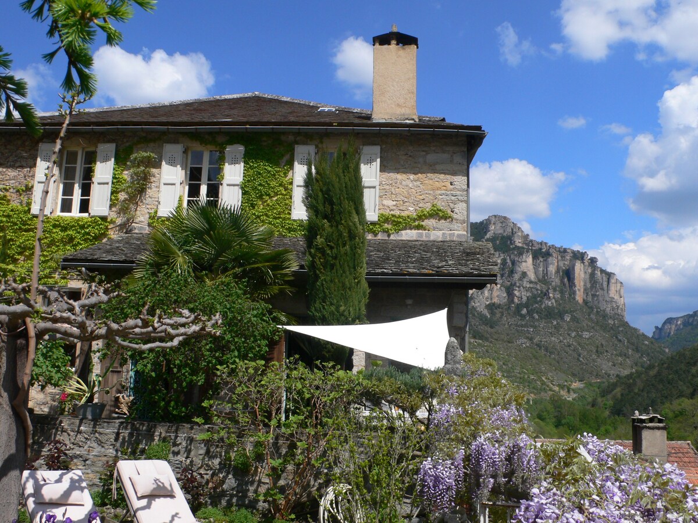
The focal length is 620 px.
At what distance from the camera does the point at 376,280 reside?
9.85 meters

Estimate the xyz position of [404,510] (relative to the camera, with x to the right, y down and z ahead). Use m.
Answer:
(0.58, 2.61, 6.50)

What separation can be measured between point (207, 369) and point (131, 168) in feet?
17.7

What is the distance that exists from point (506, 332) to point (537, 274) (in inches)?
790

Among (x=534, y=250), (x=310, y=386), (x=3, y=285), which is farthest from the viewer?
(x=534, y=250)

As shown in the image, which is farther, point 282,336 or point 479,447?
point 282,336

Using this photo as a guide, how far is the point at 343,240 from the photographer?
9398mm

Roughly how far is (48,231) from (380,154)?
21.0ft

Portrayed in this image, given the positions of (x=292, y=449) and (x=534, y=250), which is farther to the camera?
(x=534, y=250)

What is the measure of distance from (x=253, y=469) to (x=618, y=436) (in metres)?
22.1

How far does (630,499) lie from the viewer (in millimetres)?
3805

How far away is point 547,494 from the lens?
4.01 m

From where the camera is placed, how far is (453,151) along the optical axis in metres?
11.6

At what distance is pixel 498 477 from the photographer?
570 centimetres

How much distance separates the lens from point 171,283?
806 cm

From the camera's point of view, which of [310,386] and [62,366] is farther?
[62,366]

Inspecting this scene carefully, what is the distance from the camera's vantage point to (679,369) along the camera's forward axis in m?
33.2

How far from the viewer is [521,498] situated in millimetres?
5676

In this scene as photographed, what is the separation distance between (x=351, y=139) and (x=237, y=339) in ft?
13.4

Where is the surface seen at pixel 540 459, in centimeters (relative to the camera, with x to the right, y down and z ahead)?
(167, 174, 543)

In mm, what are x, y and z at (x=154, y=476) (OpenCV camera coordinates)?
(-2012, 2228, 6422)

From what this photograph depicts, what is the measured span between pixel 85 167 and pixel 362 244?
6.17 meters

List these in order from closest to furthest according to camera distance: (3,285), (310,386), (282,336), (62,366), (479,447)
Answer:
(3,285) → (479,447) → (310,386) → (62,366) → (282,336)
